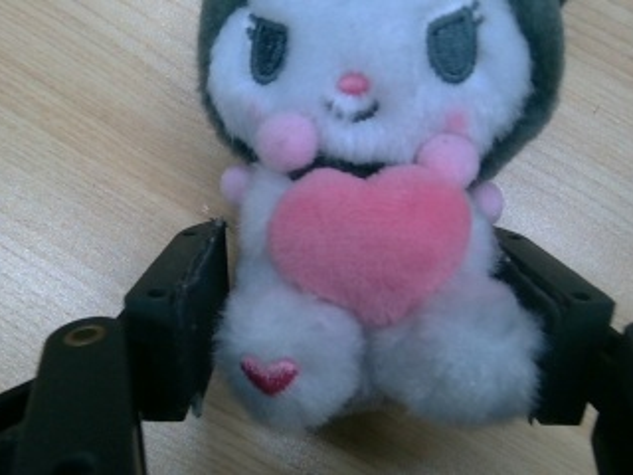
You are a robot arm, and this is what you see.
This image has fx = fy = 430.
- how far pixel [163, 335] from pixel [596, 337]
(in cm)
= 6.6
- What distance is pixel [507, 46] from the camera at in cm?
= 7.0
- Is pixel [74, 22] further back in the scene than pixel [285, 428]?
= Yep.
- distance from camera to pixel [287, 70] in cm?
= 7.3
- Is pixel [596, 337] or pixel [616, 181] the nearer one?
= pixel [596, 337]
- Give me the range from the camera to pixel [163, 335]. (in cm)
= 6.4
